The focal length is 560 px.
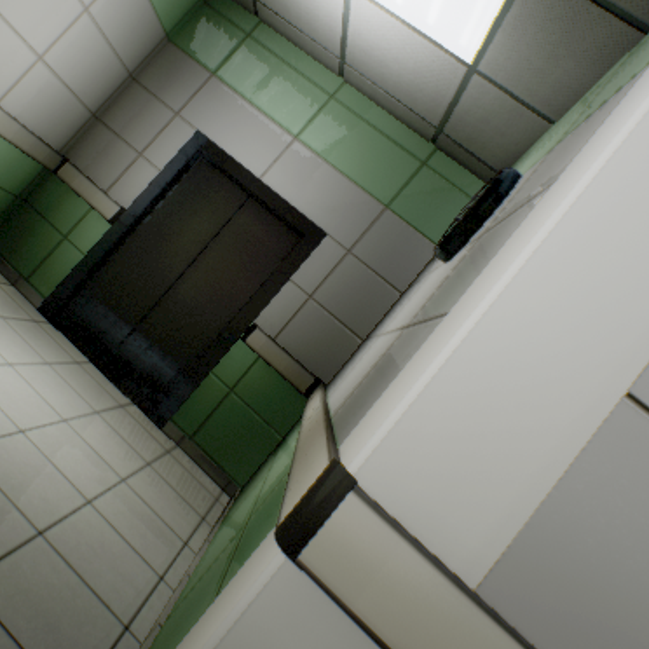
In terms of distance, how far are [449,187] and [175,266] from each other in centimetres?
245

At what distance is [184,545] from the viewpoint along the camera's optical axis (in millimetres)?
3268

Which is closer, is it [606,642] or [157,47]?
[606,642]

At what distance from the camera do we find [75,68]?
4.01 metres

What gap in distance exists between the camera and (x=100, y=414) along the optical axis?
3834 mm

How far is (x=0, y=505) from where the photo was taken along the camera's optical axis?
88.1 inches

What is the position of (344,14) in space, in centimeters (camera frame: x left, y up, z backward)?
(-15, 228, -385)

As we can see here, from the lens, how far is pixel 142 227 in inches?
189

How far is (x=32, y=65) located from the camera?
11.8 ft

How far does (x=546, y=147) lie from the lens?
274 cm

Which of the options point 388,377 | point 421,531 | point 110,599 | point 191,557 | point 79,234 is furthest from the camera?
point 79,234

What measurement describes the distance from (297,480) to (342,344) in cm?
328

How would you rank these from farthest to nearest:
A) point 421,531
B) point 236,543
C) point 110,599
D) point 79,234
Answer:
1. point 79,234
2. point 110,599
3. point 236,543
4. point 421,531

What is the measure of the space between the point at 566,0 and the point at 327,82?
2558 millimetres

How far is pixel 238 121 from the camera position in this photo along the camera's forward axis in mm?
4746

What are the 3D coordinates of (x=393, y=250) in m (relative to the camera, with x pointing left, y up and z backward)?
(-0.55, 0.65, -4.71)

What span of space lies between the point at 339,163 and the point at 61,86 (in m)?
2.38

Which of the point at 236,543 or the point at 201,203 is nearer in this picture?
the point at 236,543

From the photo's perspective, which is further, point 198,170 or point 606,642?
point 198,170

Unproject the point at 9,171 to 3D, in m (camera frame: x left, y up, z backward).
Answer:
(2.63, 1.27, -4.24)

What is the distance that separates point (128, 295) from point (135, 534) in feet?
7.82

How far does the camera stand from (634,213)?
116 centimetres

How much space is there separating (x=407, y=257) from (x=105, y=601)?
3.30m
